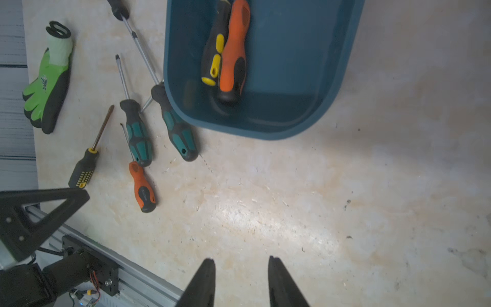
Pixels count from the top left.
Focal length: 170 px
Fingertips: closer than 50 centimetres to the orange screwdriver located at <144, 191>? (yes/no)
Yes.
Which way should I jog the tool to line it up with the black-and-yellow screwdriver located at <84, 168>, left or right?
The black-and-yellow screwdriver located at <84, 168>? left.
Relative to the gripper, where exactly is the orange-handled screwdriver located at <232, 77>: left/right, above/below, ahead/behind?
The move is 1.2 centimetres left, 8.2 centimetres up and 14.0 centimetres forward.
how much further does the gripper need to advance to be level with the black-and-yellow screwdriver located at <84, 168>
22.9 centimetres more.
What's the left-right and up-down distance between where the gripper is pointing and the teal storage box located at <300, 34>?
Roughly 5.9 centimetres right and 11.9 centimetres up.
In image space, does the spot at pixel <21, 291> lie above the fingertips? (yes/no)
No.
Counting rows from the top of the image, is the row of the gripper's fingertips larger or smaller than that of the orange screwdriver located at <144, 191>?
The row number is larger for the gripper's fingertips.
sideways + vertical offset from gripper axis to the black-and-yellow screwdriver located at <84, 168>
Aligning the claw with the black-and-yellow screwdriver located at <84, 168> in the tool frame takes 30.9 centimetres left and 7.0 centimetres down.
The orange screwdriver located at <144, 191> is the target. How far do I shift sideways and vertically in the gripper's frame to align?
To line the gripper up with the orange screwdriver located at <144, 191> in its own frame, it should move 15.8 centimetres left and 7.2 centimetres down.
